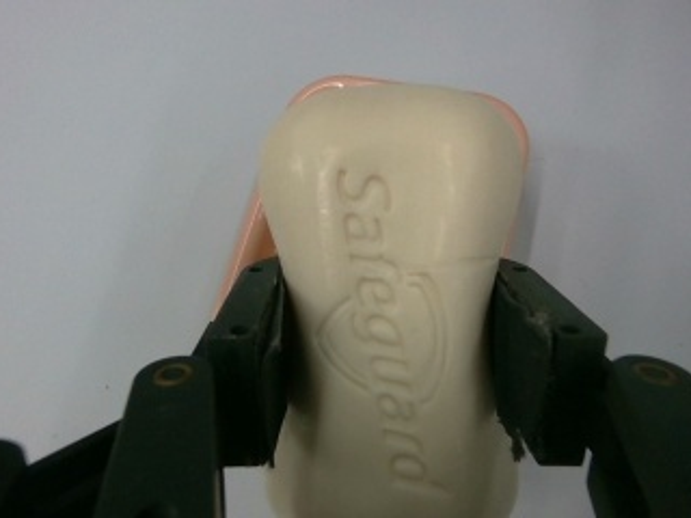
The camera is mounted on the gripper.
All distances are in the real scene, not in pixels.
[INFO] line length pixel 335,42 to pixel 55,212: 16 centimeters.
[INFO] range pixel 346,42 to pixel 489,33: 6 centimeters.
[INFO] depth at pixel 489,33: 20 centimeters.
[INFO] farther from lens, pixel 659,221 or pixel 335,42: Pixel 335,42.
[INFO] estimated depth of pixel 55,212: 22 centimeters.
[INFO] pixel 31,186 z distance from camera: 23 centimeters.
